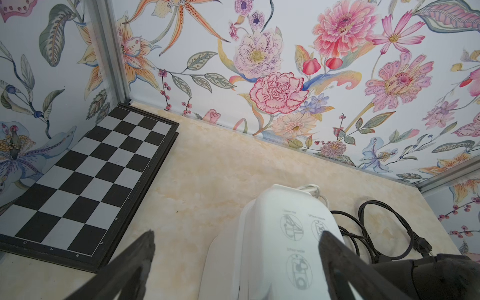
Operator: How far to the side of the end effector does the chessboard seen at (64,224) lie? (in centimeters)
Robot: 26.9 centimeters left
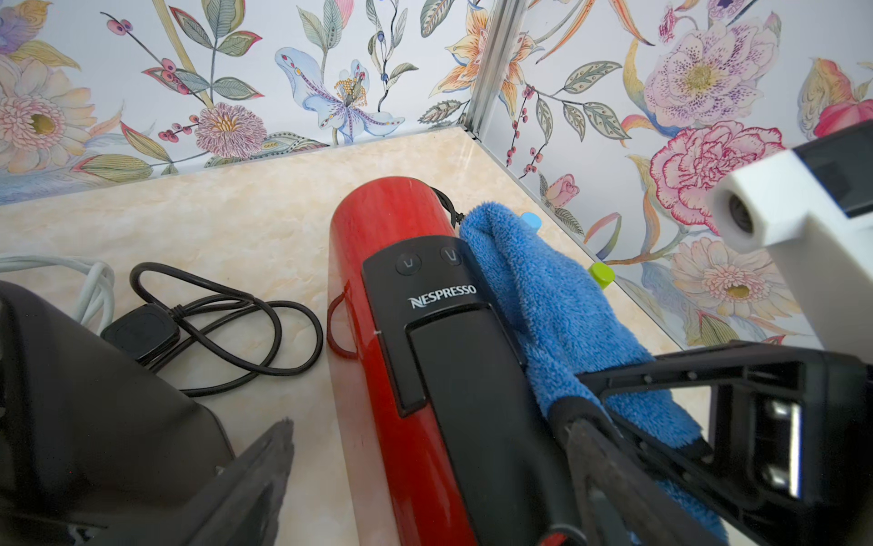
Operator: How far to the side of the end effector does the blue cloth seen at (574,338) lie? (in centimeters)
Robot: 6.2 centimeters right
